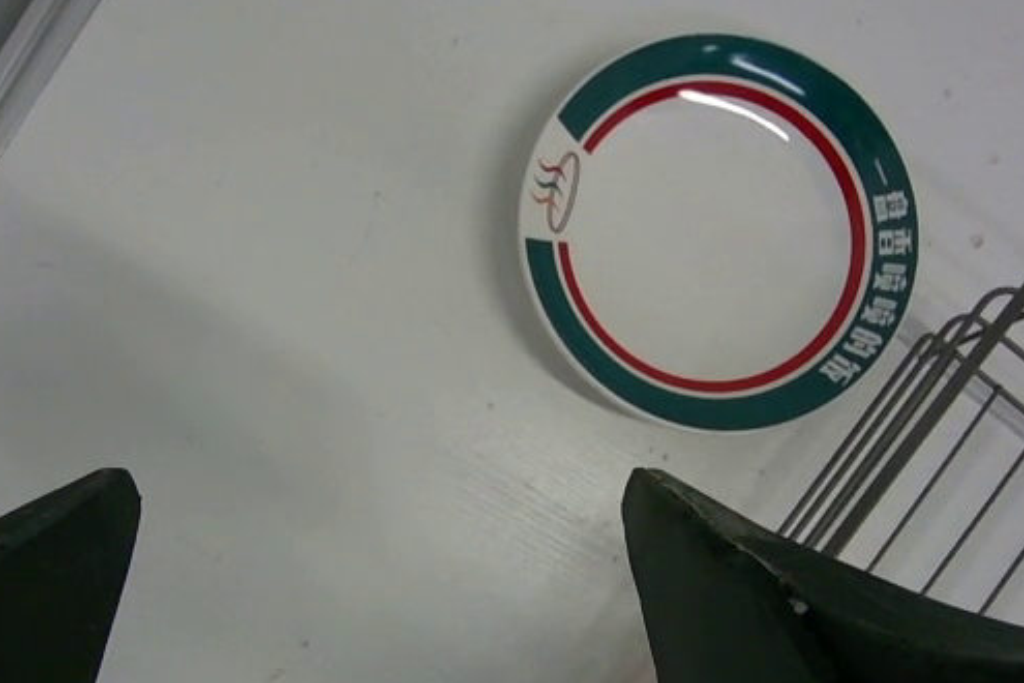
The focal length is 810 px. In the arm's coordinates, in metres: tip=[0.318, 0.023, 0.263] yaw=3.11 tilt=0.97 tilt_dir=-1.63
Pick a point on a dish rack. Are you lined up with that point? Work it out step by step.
Dish rack: pixel (950, 460)
Spot straight below the gripper: (373, 472)
Offset right in the picture ≈ 0.301 m
Offset up in the picture ≈ 0.006 m
Picture right, in the arm's axes = (cos(yaw), sin(yaw)) = (cos(3.11), sin(3.11)) = (-1.000, 0.032)
Picture up, in the arm's axes = (-sin(yaw), cos(yaw)) = (-0.032, -1.000)
Move = offset right * picture right + offset up * picture up = 0.301 * (-1.000, 0.032) + 0.006 * (-0.032, -1.000) = (-0.301, 0.004) m
New position = tip + move = (0.318, 0.023) + (-0.301, 0.004) = (0.017, 0.027) m
Length of the move = sqrt((-0.301)^2 + 0.004^2) = 0.301 m
Lined up (within 0.02 m)? 0.301 >= 0.02, so no
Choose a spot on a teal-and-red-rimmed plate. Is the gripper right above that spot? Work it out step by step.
Teal-and-red-rimmed plate: pixel (720, 236)
Spot straight below the gripper: (373, 472)
Offset right in the picture ≈ 0.175 m
Offset up in the picture ≈ 0.119 m
Picture right, in the arm's axes = (cos(yaw), sin(yaw)) = (cos(3.11), sin(3.11)) = (-1.000, 0.032)
Picture up, in the arm's axes = (-sin(yaw), cos(yaw)) = (-0.032, -1.000)
Move = offset right * picture right + offset up * picture up = 0.175 * (-1.000, 0.032) + 0.119 * (-0.032, -1.000) = (-0.179, -0.113) m
New position = tip + move = (0.318, 0.023) + (-0.179, -0.113) = (0.139, -0.090) m
Length of the move = sqrt((-0.179)^2 + (-0.113)^2) = 0.212 m
Lined up (within 0.02 m)? 0.212 >= 0.02, so no
